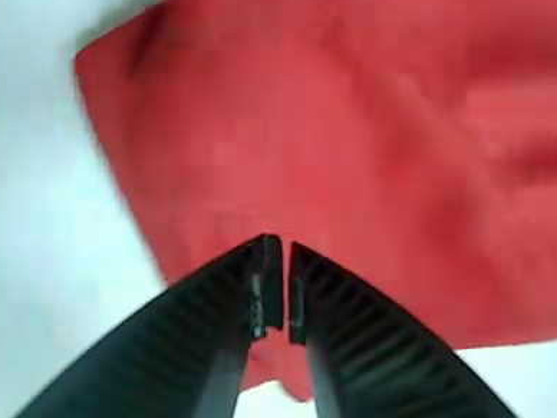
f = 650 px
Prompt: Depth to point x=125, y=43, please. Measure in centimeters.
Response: 16.3 cm.

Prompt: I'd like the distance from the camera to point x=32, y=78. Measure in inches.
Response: 6.7 in.

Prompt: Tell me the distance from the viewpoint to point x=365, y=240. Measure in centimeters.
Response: 18.4 cm.

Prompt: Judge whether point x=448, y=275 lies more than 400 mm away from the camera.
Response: No.

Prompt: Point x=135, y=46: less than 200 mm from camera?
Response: Yes.

